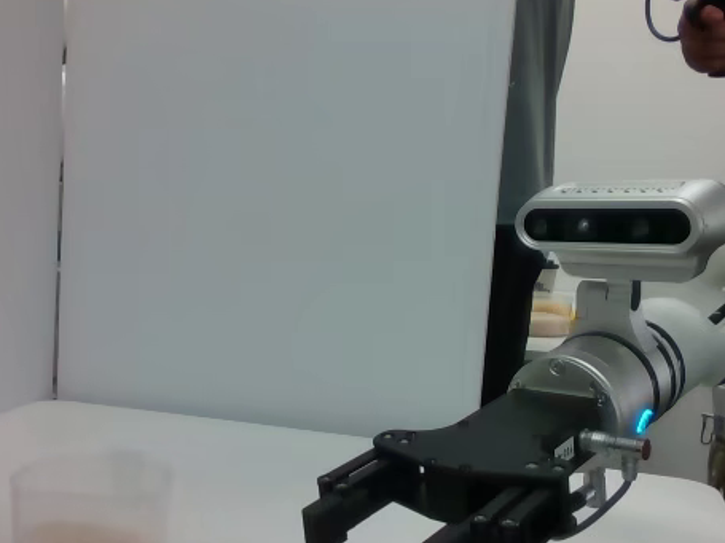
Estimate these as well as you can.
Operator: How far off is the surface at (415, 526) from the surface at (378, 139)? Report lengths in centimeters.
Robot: about 33.7 centimetres
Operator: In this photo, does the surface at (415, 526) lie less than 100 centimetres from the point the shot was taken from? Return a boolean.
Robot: true
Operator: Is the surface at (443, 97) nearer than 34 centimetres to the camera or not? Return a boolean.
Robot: false
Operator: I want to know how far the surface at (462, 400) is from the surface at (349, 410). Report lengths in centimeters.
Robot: about 9.9 centimetres
